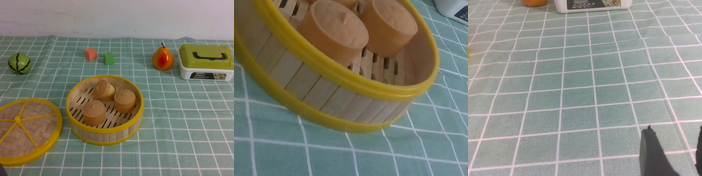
**how far is the basket near (287, 70) from point (397, 100) in real life
In cm, please.**
Approximately 10.1 centimeters.

**how far is point (324, 2) from point (405, 21) in real life
In cm, please.**
Approximately 11.5 centimeters.

**how far is point (325, 40) from point (420, 140) in real life
In cm, please.**
Approximately 16.5 centimeters.

**how far is point (418, 133) from point (407, 11) in real life
In cm, please.**
Approximately 13.8 centimeters.

**Say which is nearer to the lens: the basket near (287, 70) or point (420, 140).**
The basket near (287, 70) is closest.

**Let me know the depth of point (397, 100). In cm, please.**
39.2 centimeters from the camera.

**Distance of point (405, 21) from the lens? In cm, please.**
Around 48.0 centimeters.

